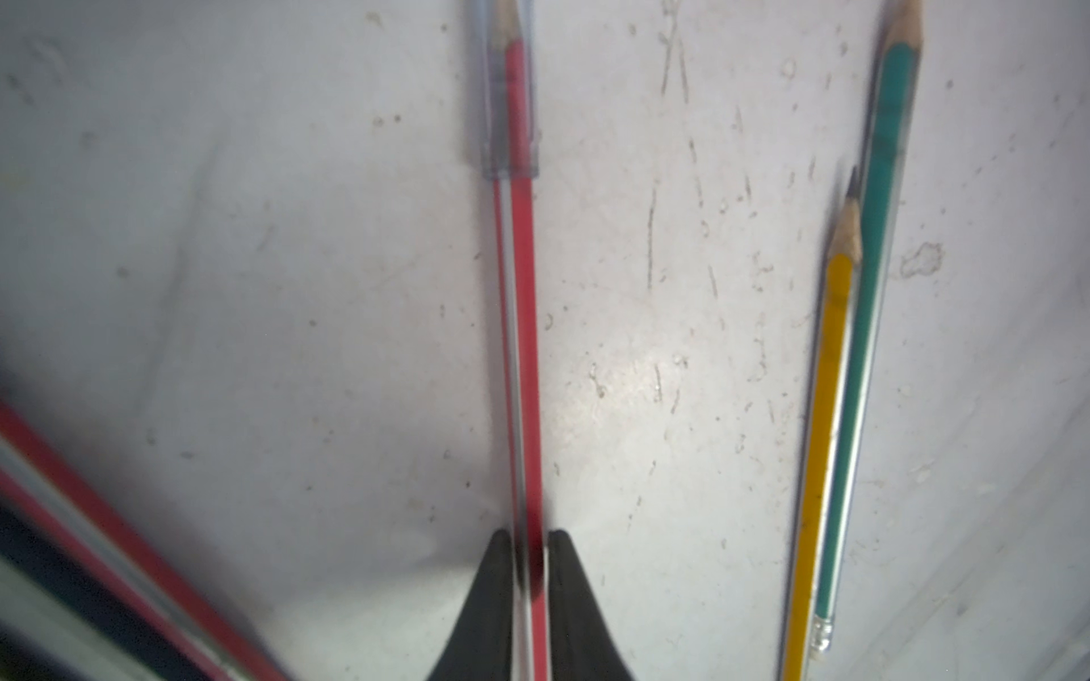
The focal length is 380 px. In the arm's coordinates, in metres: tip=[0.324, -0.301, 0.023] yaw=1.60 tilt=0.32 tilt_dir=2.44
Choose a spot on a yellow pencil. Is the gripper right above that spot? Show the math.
Yellow pencil: pixel (826, 412)
Spot straight below the gripper: (537, 552)
Offset right in the picture ≈ 0.083 m
Offset up in the picture ≈ 0.027 m
Picture right, in the arm's axes = (cos(yaw), sin(yaw)) = (cos(1.60), sin(1.60)) = (-0.029, 1.000)
Picture up, in the arm's axes = (-sin(yaw), cos(yaw)) = (-1.000, -0.029)
Move = offset right * picture right + offset up * picture up = 0.083 * (-0.029, 1.000) + 0.027 * (-1.000, -0.029) = (-0.029, 0.082) m
Goal = tip + move = (0.324, -0.301) + (-0.029, 0.082) = (0.295, -0.219) m
Distance to move = sqrt((-0.029)^2 + 0.082^2) = 0.087 m
Lined up (within 0.02 m)? 0.087 >= 0.02, so no
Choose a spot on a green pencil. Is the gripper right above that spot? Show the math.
Green pencil: pixel (866, 353)
Spot straight below the gripper: (537, 552)
Offset right in the picture ≈ 0.088 m
Offset up in the picture ≈ 0.042 m
Picture right, in the arm's axes = (cos(yaw), sin(yaw)) = (cos(1.60), sin(1.60)) = (-0.029, 1.000)
Picture up, in the arm's axes = (-sin(yaw), cos(yaw)) = (-1.000, -0.029)
Move = offset right * picture right + offset up * picture up = 0.088 * (-0.029, 1.000) + 0.042 * (-1.000, -0.029) = (-0.045, 0.087) m
Goal = tip + move = (0.324, -0.301) + (-0.045, 0.087) = (0.279, -0.214) m
Distance to move = sqrt((-0.045)^2 + 0.087^2) = 0.098 m
Lined up (within 0.02 m)? 0.098 >= 0.02, so no
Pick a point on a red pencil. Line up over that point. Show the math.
Red pencil: pixel (522, 353)
Spot straight below the gripper: (537, 552)
Offset right in the picture ≈ -0.004 m
Offset up in the picture ≈ 0.048 m
Picture right, in the arm's axes = (cos(yaw), sin(yaw)) = (cos(1.60), sin(1.60)) = (-0.029, 1.000)
Picture up, in the arm's axes = (-sin(yaw), cos(yaw)) = (-1.000, -0.029)
Move = offset right * picture right + offset up * picture up = -0.004 * (-0.029, 1.000) + 0.048 * (-1.000, -0.029) = (-0.048, -0.005) m
Goal = tip + move = (0.324, -0.301) + (-0.048, -0.005) = (0.276, -0.306) m
Distance to move = sqrt((-0.048)^2 + (-0.005)^2) = 0.048 m
Lined up before moving (within 0.02 m)? 0.048 >= 0.02, so no
